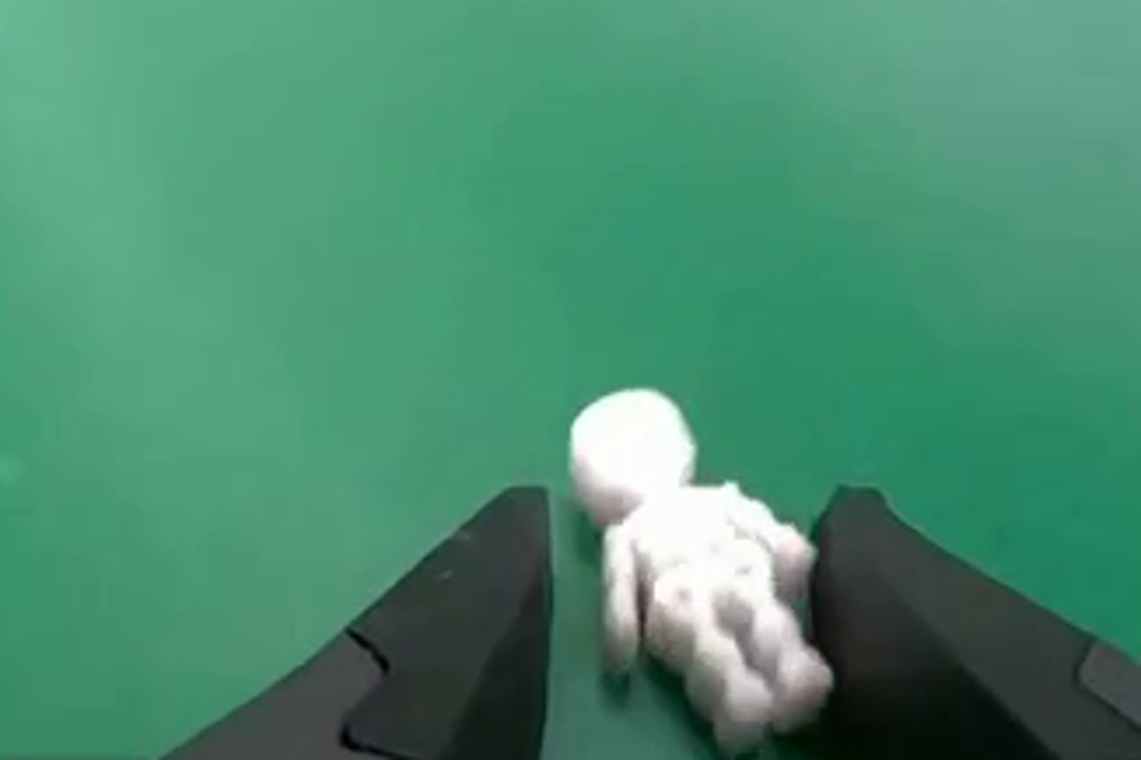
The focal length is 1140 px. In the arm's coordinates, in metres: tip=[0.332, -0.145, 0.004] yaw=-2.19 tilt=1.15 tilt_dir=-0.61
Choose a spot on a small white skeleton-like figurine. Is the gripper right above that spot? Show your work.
Small white skeleton-like figurine: at (691, 572)
Going straight down, the gripper lands at: (687, 541)
Gap right in the picture ≈ 0.000 m
Gap up in the picture ≈ -0.006 m
Picture right, in the arm's axes = (cos(yaw), sin(yaw)) = (cos(-2.19), sin(-2.19)) = (-0.580, -0.814)
Picture up, in the arm's axes = (-sin(yaw), cos(yaw)) = (0.814, -0.580)
Move = gap right × picture right + gap up × picture up = 0.000 × (-0.580, -0.814) + (-0.006) × (0.814, -0.580) = (-0.005, 0.003) m
New position = tip + move = (0.332, -0.145) + (-0.005, 0.003) = (0.327, -0.142) m
Distance to move = √((-0.005)² + 0.003²) = 0.006 m
Lined up (within 0.02 m)? 0.006 < 0.02, so yes
